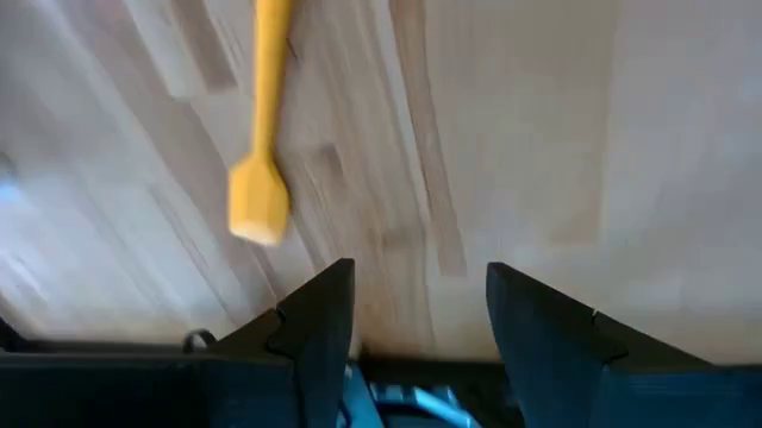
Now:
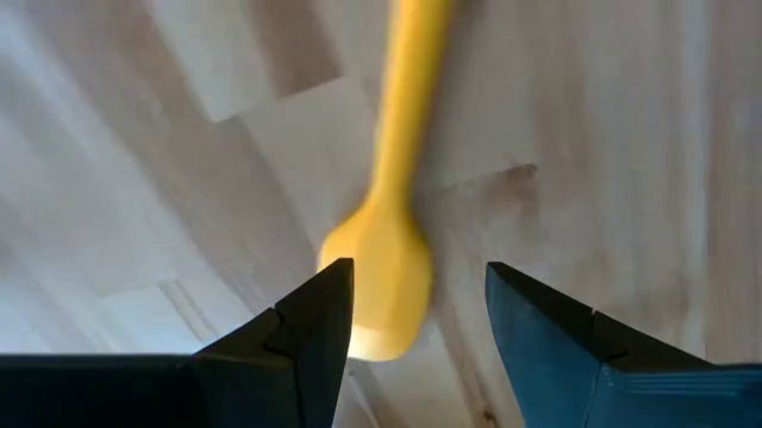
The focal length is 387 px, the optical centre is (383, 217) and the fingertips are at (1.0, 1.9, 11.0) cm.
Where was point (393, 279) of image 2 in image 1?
[264, 195]
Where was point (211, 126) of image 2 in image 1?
[173, 101]
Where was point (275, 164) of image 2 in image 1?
[206, 125]
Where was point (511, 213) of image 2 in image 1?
[326, 169]
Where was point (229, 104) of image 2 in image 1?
[182, 91]
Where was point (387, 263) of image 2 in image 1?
[260, 185]
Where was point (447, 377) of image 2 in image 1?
[306, 260]
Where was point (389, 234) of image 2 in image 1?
[260, 169]
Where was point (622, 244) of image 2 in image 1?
[386, 197]
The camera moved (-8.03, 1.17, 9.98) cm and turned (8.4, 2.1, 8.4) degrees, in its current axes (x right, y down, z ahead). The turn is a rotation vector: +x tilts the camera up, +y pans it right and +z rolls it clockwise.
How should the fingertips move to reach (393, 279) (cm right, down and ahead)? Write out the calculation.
Match in image 1: (264, 195)
Lens distortion: small
Without the rotation = (264, 195) rotated by (-8.4, -2.1, -8.4) degrees = (250, 271)
Shift in x = 250 - 393 = -143 px
Pixels from centre = 250 - 383 = -133 px
Depth = (focal length · move right - pixels from centre · move ahead) / shift = (387 · (-8.03) - (-133) · 9.98) / (-143) = (-3107.61 - (-1327.34)) / (-143) = -1780.27 / (-143) = 12.4 cm
Right of the camera = (x - centre x) · depth / focal length = (393 - 383) · 12.4 / 387 = 0.3 cm
Down from the camera = (y - centre y) · depth / focal length = (279 - 217) · 12.4 / 387 = 2.0 cm
Offset = (right, down, depth) - fingertips = (0.3, 2.0, 12.4) - (1.0, 1.9, 11.0) = (-0.7, 0.1, 1.4) cm
Between the fingers? maybe
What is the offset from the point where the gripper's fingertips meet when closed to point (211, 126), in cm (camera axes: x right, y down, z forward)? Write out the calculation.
Match in image 1: (173, 101)
Lens distortion: small
Without the rotation = (173, 101) rotated by (-8.4, -2.1, -8.4) degrees = (150, 191)
Shift in y = 191 - 126 = 65 px
Pixels from centre = 191 - 217 = -26 px
Depth = (focal length · move down - pixels from centre · move ahead) / shift = (387 · 1.17 - (-26) · 9.98) / 65 = (452.79 - (-259.48)) / 65 = 712.27 / 65 = 11.0 cm
Right of the camera = (x - centre x) · depth / focal length = (211 - 383) · 11.0 / 387 = -4.9 cm
Down from the camera = (y - centre y) · depth / focal length = (126 - 217) · 11.0 / 387 = -2.6 cm
Offset = (right, down, depth) - fingertips = (-4.9, -2.6, 11.0) - (1.0, 1.9, 11.0) = (-5.9, -4.5, 0.0) cm
Between the fingers? no
